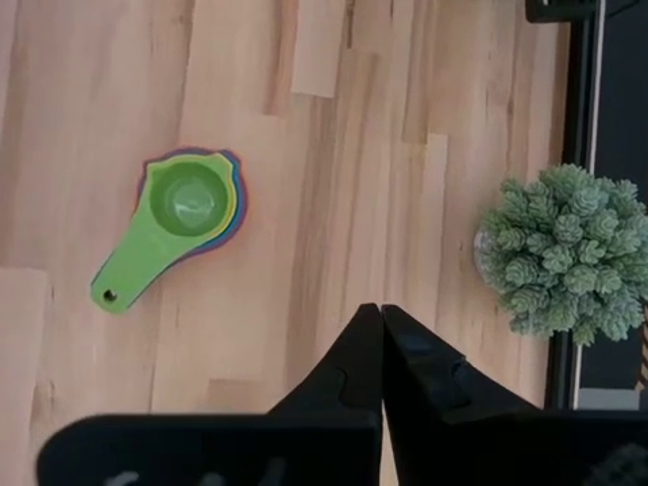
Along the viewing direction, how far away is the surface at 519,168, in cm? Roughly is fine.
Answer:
About 45 cm
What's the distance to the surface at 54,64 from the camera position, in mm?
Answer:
About 377 mm
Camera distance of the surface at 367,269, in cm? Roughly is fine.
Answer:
About 42 cm
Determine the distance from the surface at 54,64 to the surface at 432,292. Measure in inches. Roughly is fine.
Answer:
About 16 in
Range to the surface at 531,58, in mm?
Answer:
About 461 mm
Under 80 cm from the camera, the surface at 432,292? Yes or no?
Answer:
Yes
